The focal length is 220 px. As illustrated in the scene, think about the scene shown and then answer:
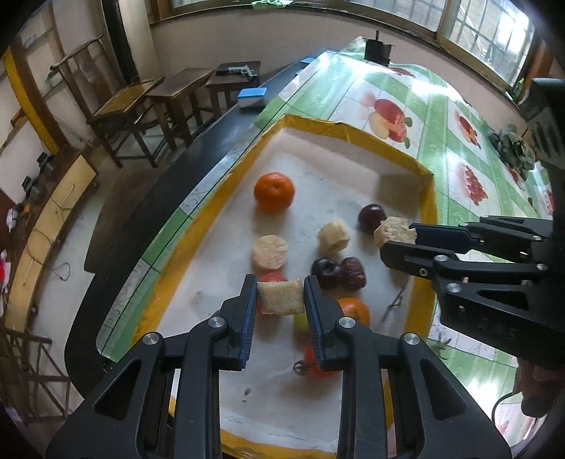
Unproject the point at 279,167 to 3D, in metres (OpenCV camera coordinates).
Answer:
(0.000, -0.068, 0.227)

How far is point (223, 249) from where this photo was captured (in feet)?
0.615

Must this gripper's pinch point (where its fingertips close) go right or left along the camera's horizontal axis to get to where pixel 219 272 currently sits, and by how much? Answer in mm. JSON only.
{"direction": "left", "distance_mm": 52}

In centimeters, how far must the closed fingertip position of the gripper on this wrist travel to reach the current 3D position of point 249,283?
2.7

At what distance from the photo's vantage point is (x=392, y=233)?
140 mm

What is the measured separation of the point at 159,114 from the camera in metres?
1.029

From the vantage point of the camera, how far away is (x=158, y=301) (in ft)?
0.449

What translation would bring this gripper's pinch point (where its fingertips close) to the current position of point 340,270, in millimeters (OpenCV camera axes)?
(49, -2, 38)

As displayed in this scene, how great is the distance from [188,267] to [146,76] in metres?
1.745

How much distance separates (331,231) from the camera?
17.5 cm

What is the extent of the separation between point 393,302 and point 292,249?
0.108 m

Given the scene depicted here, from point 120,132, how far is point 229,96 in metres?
1.026

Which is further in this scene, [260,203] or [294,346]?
[260,203]

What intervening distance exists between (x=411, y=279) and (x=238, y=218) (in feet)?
0.570

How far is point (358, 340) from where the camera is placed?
0.066 m

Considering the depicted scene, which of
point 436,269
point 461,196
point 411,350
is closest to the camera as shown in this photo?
point 411,350

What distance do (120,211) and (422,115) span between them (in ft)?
2.631

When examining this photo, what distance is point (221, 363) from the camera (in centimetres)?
6.4

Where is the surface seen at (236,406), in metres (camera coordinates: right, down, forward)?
(-0.035, 0.143, 0.131)

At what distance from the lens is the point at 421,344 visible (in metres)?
0.060

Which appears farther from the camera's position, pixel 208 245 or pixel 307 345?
pixel 208 245

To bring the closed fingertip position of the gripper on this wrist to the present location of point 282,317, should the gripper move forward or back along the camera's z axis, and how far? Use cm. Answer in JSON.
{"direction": "forward", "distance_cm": 3.7}

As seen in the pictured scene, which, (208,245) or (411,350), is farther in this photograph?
(208,245)

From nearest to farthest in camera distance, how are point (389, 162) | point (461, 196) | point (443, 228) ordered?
point (443, 228) < point (389, 162) < point (461, 196)

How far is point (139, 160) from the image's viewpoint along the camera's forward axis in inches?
48.78

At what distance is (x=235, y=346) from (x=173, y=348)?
2.4 centimetres

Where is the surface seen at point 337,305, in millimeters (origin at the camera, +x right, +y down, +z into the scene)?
(25, 33, 90)
